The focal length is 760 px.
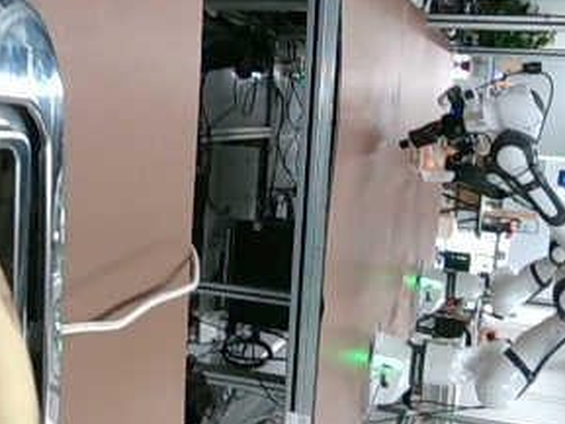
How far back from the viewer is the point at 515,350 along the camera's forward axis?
6.598ft

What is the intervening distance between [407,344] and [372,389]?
175mm

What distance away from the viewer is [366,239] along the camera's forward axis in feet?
6.02

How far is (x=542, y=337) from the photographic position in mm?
1981

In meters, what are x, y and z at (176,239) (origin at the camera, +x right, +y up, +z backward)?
(-0.110, -0.029, -0.786)

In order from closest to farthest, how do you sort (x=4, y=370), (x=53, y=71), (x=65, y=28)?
(x=4, y=370) < (x=53, y=71) < (x=65, y=28)

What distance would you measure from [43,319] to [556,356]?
1944 mm

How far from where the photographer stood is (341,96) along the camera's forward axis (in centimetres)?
144.1

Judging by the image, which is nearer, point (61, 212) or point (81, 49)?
point (61, 212)

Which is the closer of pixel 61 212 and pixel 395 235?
pixel 61 212

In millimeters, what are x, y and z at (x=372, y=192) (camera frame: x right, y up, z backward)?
(218, 46, -1856)

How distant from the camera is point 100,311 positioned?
2.132 feet

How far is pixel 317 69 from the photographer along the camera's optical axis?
1.40 meters

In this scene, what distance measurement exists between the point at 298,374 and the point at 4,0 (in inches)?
52.83

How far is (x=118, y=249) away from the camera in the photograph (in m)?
0.67

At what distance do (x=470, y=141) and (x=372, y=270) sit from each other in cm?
41.2

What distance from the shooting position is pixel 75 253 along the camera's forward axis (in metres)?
0.60

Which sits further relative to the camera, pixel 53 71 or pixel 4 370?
pixel 53 71

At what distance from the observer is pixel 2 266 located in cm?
24.1

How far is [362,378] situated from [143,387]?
1333 millimetres

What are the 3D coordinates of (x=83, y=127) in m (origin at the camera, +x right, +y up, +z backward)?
(-0.158, 0.066, -0.600)

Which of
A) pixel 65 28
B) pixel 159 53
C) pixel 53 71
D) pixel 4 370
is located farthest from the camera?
pixel 159 53

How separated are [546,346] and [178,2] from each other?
5.113ft
